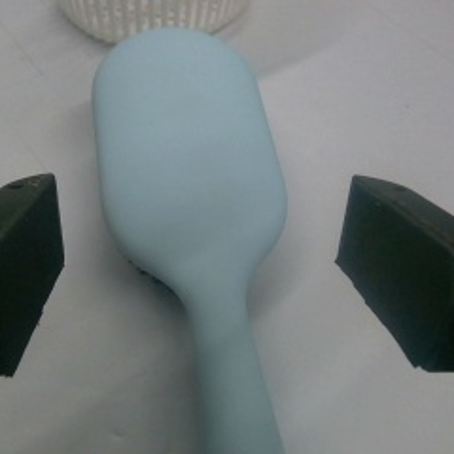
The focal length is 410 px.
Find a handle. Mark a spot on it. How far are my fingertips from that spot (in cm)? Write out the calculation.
Where the fingertips would meet: pixel (200, 209), depth ≈ 10.8 cm
Handle: pixel (241, 432), depth ≈ 12.3 cm
Ahead = object depth − fingertip depth = 12.3 − 10.8 = 1.5 cm
Right of the fingertips ≈ 1.3 cm
Down from the fingertips ≈ 6.6 cm
Distance = √(ahead² + right² + down²) = √(1.5² + 1.3² + 6.6²) = 6.9 cm
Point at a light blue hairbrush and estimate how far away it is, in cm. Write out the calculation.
Pixel: (193, 199)
Edge pixels: (122, 250), (278, 235)
Apparent size = √((278 − 122)² + (250 − 235)²) = 157 px
True size ≈ 5.8 cm
Distance from the camera = focal length × true size ÷ apparent size = 410 × 5.8 ÷ 157 = 15.1 cm
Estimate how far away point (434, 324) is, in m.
0.08
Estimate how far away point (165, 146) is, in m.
0.16
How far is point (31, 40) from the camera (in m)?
0.24
